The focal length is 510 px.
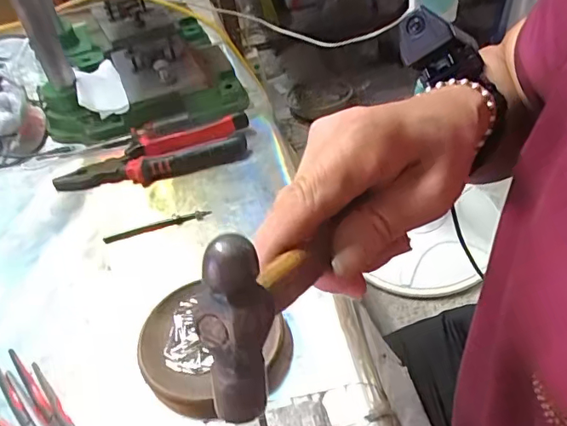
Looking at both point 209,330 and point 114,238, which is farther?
point 114,238

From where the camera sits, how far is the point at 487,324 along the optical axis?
1.086 feet

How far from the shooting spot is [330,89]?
160.2cm

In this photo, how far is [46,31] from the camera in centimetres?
61.7

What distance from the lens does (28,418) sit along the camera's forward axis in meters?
0.375

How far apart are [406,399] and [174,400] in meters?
0.187

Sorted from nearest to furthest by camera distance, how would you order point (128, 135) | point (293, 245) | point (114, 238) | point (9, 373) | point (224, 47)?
point (293, 245) < point (9, 373) < point (114, 238) < point (128, 135) < point (224, 47)

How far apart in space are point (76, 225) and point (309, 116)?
1105 millimetres

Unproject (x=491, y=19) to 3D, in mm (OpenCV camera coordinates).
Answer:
(693, -645, 1686)

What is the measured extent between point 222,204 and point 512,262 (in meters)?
0.308

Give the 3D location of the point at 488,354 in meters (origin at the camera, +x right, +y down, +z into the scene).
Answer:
(0.133, 0.092, 0.329)

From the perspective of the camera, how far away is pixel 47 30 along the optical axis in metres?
0.619

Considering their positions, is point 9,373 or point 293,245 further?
point 9,373

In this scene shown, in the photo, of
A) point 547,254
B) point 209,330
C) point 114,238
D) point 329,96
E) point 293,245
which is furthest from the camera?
point 329,96

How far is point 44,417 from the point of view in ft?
1.229

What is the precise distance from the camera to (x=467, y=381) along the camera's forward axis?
37.1 cm

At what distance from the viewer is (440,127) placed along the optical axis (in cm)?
21.8

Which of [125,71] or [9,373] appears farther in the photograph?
[125,71]

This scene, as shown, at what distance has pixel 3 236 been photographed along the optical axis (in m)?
0.541

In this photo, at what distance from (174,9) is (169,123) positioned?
0.280 meters

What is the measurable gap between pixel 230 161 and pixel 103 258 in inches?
6.87

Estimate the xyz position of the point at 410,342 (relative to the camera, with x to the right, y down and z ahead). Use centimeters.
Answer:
(13.3, 13.6, 52.9)

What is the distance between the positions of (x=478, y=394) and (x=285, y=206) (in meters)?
0.241
